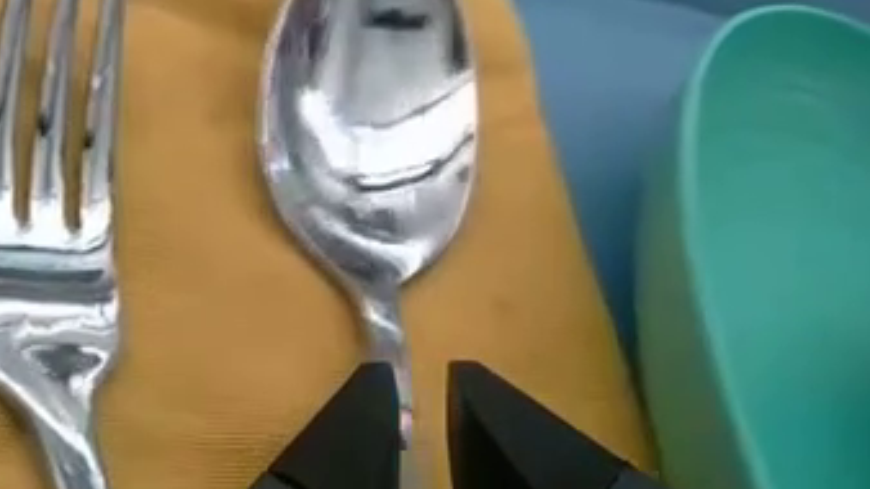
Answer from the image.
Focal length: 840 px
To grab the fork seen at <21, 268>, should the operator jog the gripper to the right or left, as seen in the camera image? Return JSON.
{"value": "left"}
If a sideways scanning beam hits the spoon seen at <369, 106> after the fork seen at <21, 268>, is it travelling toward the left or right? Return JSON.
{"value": "right"}
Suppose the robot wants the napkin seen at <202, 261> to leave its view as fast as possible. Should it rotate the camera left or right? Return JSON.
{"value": "right"}
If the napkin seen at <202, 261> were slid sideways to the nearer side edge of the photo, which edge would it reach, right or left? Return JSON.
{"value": "left"}
